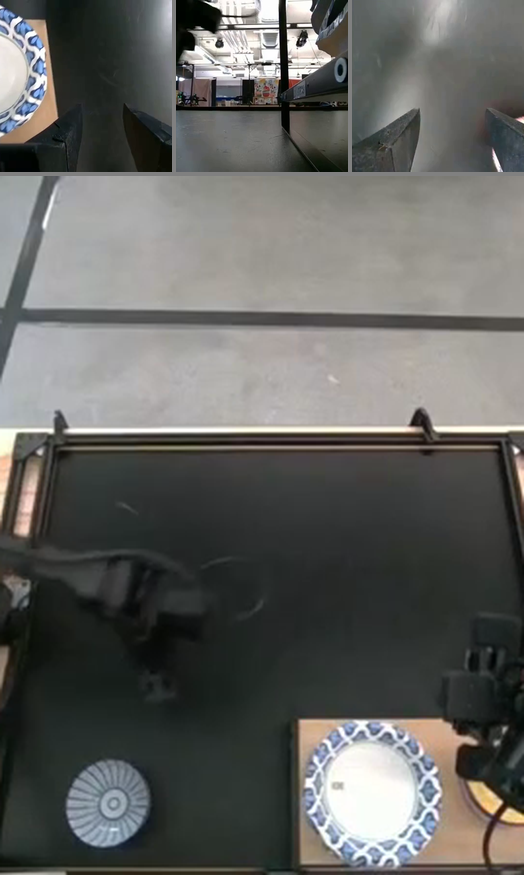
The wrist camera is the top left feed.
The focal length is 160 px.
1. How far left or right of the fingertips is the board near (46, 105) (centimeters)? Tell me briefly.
Probably 9.2 cm left.
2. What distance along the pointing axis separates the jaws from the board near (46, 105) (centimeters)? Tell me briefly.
Approximately 14.6 cm.
